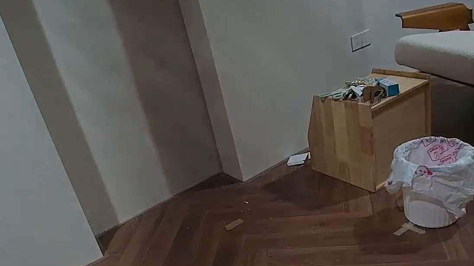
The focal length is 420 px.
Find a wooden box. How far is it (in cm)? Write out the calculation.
Location: (353, 136)
Endpoints: (309, 124), (428, 134)
Apparent size = √((428 − 309)² + (134 − 124)²) = 119 px
True size ≈ 51.5 cm
Distance = focal length × true size ÷ apparent size = 420 × 51.5 ÷ 119 = 181.8 cm
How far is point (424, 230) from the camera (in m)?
1.454
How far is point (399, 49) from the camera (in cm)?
212.0
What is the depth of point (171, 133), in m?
2.086
